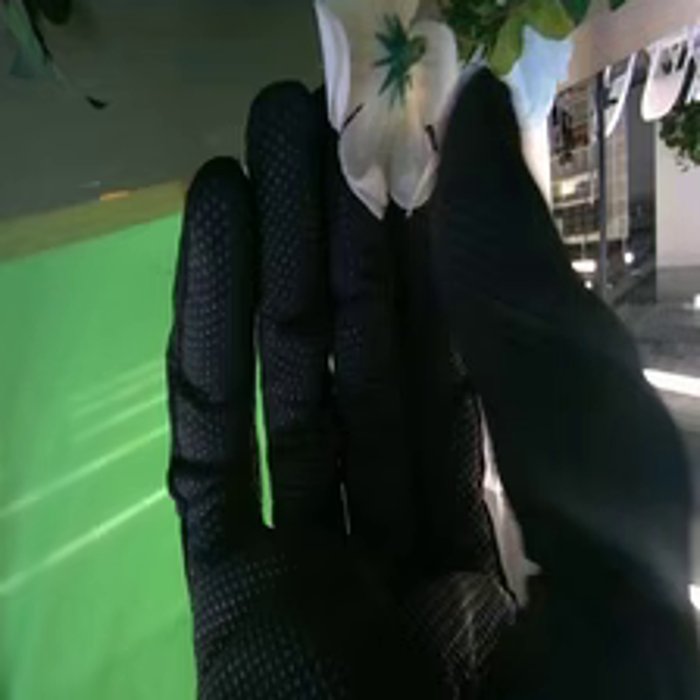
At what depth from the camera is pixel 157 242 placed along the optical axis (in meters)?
1.07

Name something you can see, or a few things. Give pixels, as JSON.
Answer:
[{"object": "white flower", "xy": [392, 101]}]

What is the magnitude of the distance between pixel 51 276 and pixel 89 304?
0.09 m

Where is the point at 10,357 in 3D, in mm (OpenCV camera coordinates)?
(-875, 15, 896)

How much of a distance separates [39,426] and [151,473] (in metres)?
0.28

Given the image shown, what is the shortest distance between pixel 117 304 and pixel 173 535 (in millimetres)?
434

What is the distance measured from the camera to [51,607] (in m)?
0.95

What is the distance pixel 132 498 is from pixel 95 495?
0.09 m

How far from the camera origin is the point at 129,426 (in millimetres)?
1038

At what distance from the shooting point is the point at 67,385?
37.51 inches

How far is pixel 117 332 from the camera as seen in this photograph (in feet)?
3.33

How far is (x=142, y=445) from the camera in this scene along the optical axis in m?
1.06

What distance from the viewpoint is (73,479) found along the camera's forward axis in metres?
0.96

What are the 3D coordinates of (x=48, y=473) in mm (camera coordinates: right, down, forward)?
(-815, 189, 935)

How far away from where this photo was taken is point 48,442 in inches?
36.73
